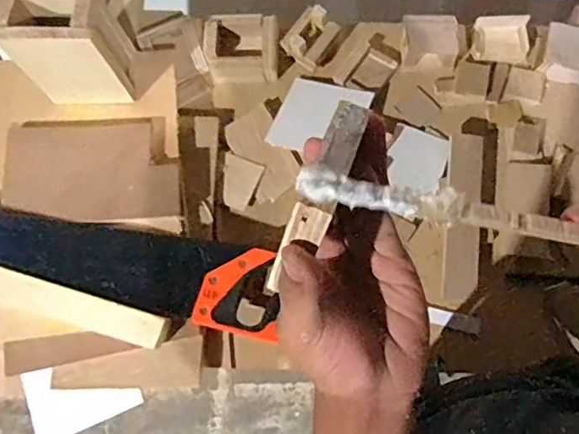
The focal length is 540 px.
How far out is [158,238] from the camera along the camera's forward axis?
747 mm

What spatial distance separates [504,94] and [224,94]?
42.7cm

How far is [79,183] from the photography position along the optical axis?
2.471 feet

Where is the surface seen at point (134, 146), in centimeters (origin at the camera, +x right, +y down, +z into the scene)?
(-20.9, -10.1, 77.0)

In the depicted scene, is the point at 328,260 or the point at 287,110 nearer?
the point at 328,260

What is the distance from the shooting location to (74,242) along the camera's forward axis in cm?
72.4

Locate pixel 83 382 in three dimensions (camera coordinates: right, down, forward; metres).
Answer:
(-0.251, 0.202, 0.738)

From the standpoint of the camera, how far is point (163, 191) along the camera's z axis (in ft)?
2.485

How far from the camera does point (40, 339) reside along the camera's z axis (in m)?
0.727

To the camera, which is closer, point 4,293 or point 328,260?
point 328,260

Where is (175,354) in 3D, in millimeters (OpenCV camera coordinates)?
(-138, 168, 725)

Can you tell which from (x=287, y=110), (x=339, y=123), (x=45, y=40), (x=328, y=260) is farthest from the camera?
(x=287, y=110)

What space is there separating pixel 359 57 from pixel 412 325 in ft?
1.888

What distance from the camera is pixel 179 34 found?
32.77 inches

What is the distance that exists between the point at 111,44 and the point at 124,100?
91 mm

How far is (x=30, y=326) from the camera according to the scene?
0.722 metres

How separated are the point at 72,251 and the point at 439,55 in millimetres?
564

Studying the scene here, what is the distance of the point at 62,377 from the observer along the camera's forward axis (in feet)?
2.409

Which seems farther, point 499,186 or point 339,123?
point 499,186

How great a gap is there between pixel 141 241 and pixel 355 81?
0.375 meters

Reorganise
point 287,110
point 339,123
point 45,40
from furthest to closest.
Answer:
point 287,110 > point 45,40 > point 339,123

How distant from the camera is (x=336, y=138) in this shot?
0.254 m

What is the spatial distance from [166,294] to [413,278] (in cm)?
48.1
